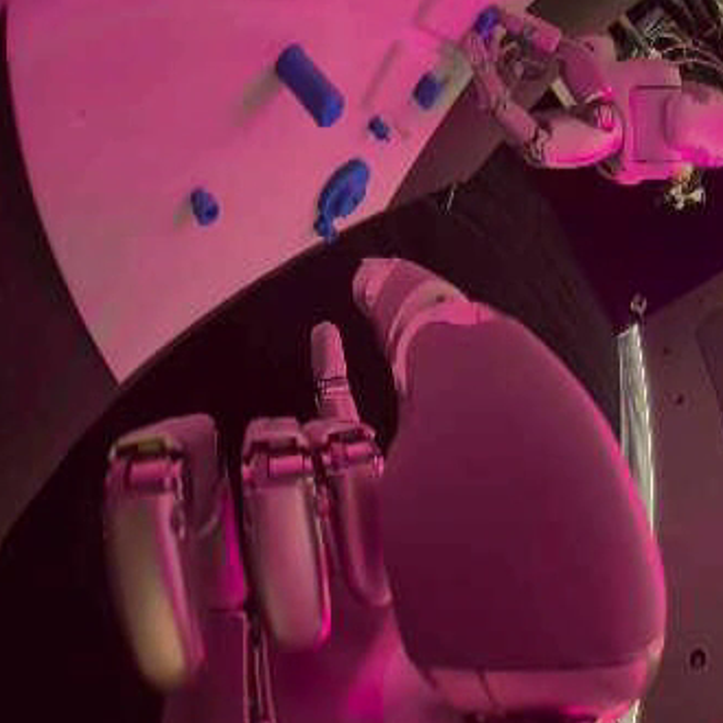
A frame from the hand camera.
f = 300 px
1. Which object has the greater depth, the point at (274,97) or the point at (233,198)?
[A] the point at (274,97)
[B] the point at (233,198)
B
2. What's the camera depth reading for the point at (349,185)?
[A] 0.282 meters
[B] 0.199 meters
A
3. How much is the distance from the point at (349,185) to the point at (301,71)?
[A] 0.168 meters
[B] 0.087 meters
A
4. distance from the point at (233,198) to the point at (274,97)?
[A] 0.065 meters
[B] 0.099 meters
A
